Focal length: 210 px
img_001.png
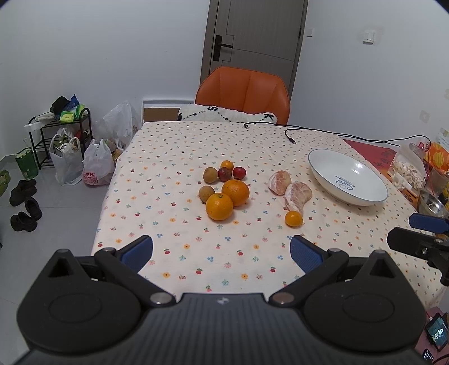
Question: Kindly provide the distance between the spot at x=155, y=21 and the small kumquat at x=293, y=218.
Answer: Around 180.4 cm

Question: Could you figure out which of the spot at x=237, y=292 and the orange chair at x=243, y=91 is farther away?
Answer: The orange chair at x=243, y=91

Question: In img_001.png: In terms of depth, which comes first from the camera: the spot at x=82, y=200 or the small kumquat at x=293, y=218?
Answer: The small kumquat at x=293, y=218

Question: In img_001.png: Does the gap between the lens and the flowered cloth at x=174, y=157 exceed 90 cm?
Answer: No

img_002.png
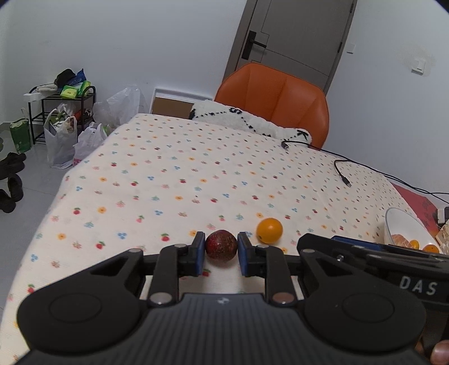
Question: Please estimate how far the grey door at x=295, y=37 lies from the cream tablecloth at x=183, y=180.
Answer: Around 165.1 cm

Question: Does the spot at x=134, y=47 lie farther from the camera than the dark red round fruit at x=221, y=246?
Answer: Yes

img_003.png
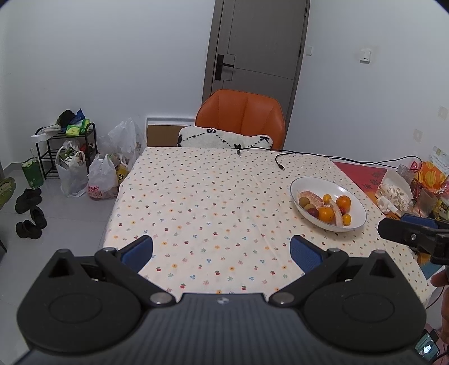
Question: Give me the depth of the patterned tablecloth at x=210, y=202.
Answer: Around 45.3 cm

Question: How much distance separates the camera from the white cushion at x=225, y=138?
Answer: Around 103.6 cm

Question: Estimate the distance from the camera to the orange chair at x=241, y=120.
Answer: Around 112.2 cm

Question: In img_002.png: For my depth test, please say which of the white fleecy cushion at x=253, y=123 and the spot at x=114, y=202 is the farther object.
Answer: The white fleecy cushion at x=253, y=123

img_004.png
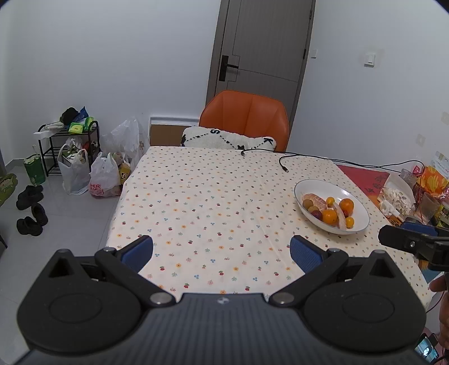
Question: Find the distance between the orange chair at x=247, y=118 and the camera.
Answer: Around 111.5 cm

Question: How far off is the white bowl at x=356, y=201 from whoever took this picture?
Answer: Around 47.7 cm

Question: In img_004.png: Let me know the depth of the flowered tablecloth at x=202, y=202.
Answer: Around 44.8 cm

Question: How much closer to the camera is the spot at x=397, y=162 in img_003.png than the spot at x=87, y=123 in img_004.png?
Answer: 66.0 cm

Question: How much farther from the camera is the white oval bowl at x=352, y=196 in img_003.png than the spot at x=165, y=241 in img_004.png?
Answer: 14.4 cm

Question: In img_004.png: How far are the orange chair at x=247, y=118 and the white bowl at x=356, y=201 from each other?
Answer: Around 79.7 cm

